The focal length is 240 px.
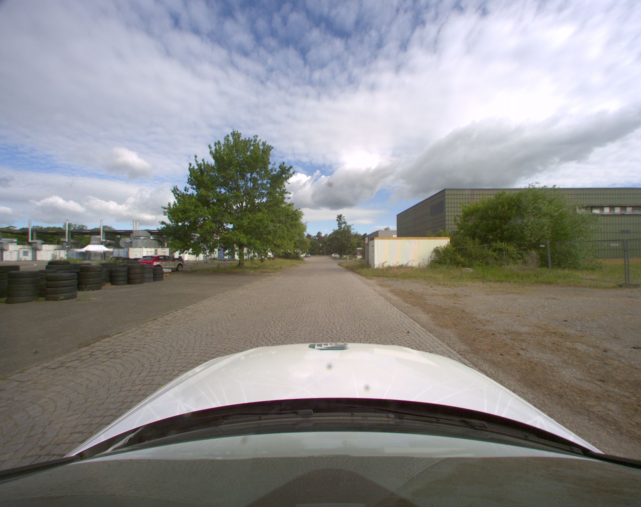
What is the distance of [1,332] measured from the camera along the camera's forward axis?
4.70 meters

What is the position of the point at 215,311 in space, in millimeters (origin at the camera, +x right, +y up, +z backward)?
(-3030, -1610, -6630)

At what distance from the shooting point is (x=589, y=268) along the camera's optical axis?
16.9 m

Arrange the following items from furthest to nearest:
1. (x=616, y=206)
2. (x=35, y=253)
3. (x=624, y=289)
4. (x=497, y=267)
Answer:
(x=35, y=253) > (x=616, y=206) > (x=497, y=267) > (x=624, y=289)

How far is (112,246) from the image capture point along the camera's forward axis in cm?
5801

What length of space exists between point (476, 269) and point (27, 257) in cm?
8762

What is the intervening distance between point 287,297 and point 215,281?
751 centimetres

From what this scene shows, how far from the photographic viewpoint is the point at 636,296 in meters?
7.78

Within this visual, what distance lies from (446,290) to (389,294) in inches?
104

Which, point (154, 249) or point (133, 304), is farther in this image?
point (154, 249)

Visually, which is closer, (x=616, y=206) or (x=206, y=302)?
(x=206, y=302)

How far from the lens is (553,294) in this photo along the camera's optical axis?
857 centimetres

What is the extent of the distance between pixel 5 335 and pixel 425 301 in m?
9.79

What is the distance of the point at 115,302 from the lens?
748 centimetres

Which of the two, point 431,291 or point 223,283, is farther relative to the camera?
point 223,283

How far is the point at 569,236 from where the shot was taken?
58.5 ft

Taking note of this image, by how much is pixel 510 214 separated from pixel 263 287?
19165 mm

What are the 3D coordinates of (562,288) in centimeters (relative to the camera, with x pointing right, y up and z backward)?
(969, -147, -977)

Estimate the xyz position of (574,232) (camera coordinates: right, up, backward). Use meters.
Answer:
(18.71, 1.48, -17.96)

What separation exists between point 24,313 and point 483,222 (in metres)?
27.8

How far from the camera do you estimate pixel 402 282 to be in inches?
483

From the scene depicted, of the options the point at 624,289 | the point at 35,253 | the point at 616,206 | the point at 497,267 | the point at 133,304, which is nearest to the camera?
the point at 133,304

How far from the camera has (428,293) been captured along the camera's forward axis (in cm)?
915
